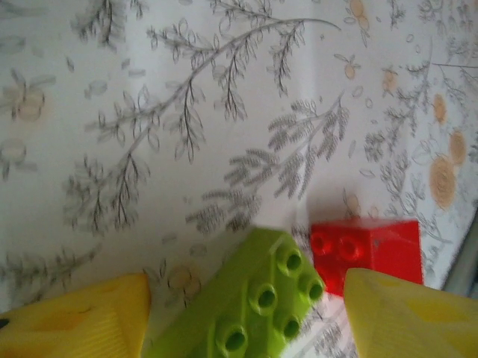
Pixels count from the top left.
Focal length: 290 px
[request] With pixel rows counted downward from the top edge, which has the smaller row number, the red brick @ column 370, row 250 or the green brick @ column 243, row 309? Answer in JSON.
[reply] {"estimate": "the red brick"}
[request] In a Ken Burns effect going from the red brick @ column 370, row 250 to the green brick @ column 243, row 309, does the view drift right or left? Answer in JSON.
[reply] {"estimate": "left"}
[request] Would a robot be mistaken if it reported that the green brick @ column 243, row 309 appears left of the red brick @ column 370, row 250 in the camera image? Answer in JSON.
[reply] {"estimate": "no"}
[request] Viewing this photo on a small screen that starts at the top and scrolls down, which of the green brick @ column 243, row 309 or the red brick @ column 370, row 250 comes into view first? Answer in JSON.
[reply] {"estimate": "the red brick"}
